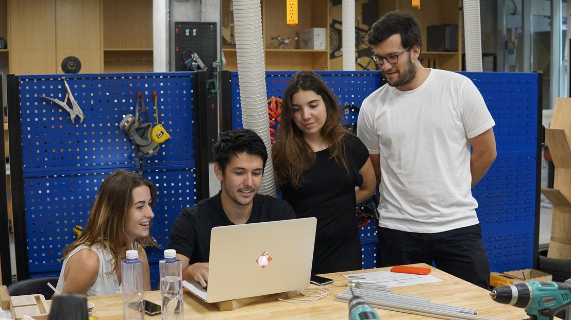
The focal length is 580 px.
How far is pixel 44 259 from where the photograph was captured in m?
2.76

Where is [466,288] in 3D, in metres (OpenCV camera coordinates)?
(0.63, 0.45, 2.03)

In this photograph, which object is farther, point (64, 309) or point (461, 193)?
point (461, 193)

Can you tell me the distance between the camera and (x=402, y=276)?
217 centimetres

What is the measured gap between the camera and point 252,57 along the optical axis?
2.54 m

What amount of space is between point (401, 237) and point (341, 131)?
520 millimetres

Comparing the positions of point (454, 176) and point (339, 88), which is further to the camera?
point (339, 88)

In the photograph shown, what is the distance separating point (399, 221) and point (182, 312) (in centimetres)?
116

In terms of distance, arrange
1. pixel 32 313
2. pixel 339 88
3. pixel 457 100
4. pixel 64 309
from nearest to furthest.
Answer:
pixel 64 309 < pixel 32 313 < pixel 457 100 < pixel 339 88

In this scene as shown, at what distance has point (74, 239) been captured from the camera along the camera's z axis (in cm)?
280

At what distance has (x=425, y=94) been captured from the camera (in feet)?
8.18

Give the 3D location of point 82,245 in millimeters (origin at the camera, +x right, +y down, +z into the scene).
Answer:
(-774, 325, 2225)

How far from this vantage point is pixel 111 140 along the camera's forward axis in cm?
282

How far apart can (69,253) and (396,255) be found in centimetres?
134

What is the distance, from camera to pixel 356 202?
2.77 meters

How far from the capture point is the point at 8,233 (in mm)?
2707

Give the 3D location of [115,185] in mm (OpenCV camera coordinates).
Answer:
(-659, 99, 2268)

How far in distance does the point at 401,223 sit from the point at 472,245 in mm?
304

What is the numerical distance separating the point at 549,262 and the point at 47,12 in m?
6.29

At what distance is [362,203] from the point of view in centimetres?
316

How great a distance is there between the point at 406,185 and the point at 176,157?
1.14 m

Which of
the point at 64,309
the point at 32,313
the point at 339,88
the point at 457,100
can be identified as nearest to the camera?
the point at 64,309

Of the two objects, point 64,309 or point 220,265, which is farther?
point 220,265
